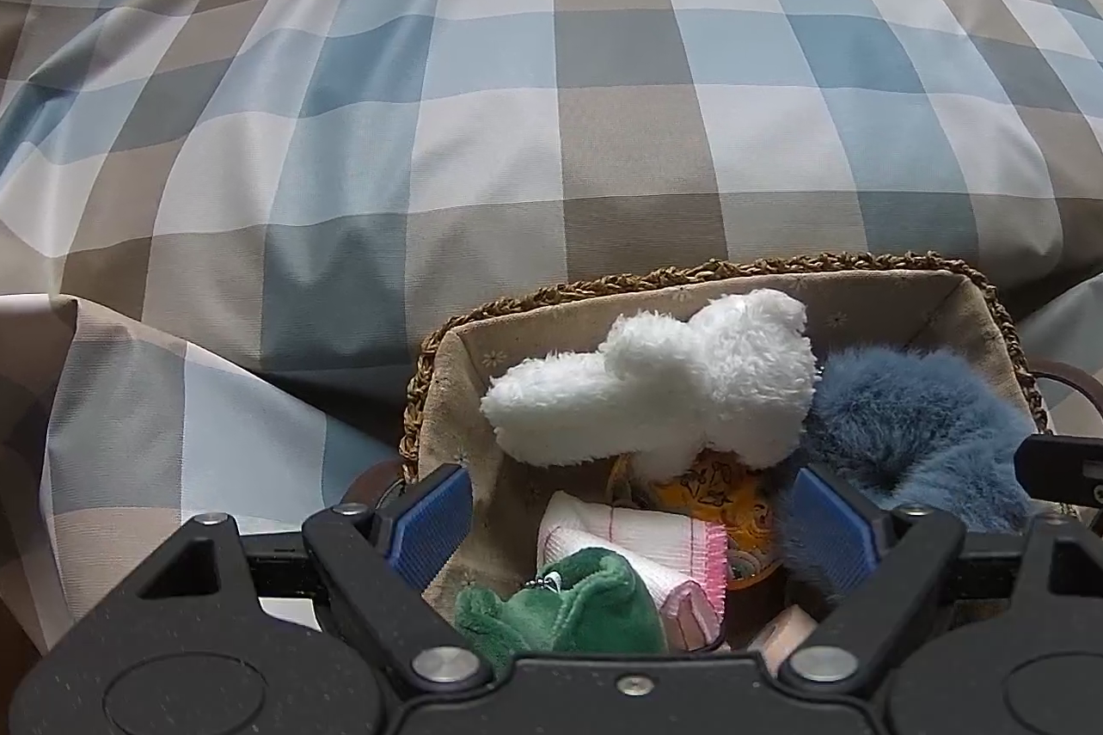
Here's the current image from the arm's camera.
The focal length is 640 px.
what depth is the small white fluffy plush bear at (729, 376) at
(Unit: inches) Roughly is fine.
The depth is 8 inches.
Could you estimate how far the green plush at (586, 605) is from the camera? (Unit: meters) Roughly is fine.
Roughly 0.14 meters.
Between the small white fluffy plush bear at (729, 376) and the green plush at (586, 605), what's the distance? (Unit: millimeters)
Approximately 90 millimeters.
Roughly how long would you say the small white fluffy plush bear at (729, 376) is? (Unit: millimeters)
109 millimeters.
